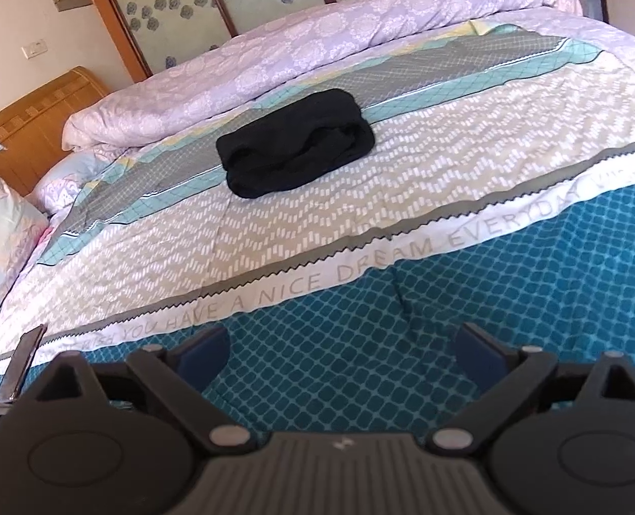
Next, the distance between the rolled lilac duvet at (x=324, y=41) and the wooden headboard at (x=41, y=110). Give it in centimeters. Digits only.
=> 128.5
Please tell me the depth of the rolled lilac duvet at (x=324, y=41) as seen from the camera. Give it in centimeters. Digits only.
=> 95.2
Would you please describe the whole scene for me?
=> A gripper with two open jaws is facing a bed in what looks like a bedroom. The bed has a patterned cover with teal, white, beige and grey bands, and a folded black cloth lies on it. Lilac bedding is bunched along the far side, with pillows and a wooden headboard to the left.
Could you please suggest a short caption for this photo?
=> Folded black cloth on a bed
What is the distance between the spot at (x=153, y=393) and the spot at (x=564, y=324), measured point to point in centimeters? Digits only.
=> 22.6
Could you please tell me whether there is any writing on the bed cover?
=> Yes, there is lettering printed along a white band of the cover.
